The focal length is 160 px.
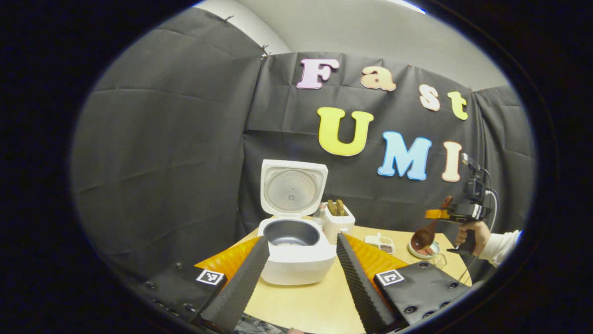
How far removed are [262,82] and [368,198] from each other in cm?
137.3

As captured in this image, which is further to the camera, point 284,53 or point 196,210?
point 284,53

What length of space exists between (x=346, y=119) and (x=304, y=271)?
1.017 metres

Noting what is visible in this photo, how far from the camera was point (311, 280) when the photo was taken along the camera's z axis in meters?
0.401

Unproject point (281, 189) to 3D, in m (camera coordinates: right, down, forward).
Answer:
(-0.064, 0.105, 0.648)

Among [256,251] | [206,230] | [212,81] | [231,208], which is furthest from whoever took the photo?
[231,208]

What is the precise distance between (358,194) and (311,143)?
1.708 feet

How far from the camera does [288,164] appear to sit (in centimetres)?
60.5

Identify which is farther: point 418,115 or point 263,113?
point 263,113

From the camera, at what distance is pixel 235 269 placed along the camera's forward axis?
0.079 m

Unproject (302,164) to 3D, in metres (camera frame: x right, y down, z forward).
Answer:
(0.025, -0.013, 0.623)

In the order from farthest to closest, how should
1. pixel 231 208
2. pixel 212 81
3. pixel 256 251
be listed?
pixel 231 208, pixel 212 81, pixel 256 251

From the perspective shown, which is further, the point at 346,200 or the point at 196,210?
the point at 346,200

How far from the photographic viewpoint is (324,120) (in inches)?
40.58

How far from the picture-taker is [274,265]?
0.355 m

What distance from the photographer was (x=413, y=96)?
79.7 centimetres

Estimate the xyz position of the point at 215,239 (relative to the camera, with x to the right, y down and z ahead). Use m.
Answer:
(-0.606, 0.596, 0.930)

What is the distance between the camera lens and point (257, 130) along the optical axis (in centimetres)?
117.5

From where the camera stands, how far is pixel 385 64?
0.845 m

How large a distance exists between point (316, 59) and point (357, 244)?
1.482 m

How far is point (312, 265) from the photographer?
0.370 m

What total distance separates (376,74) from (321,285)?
1.494 metres

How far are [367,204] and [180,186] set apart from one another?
3.897 feet
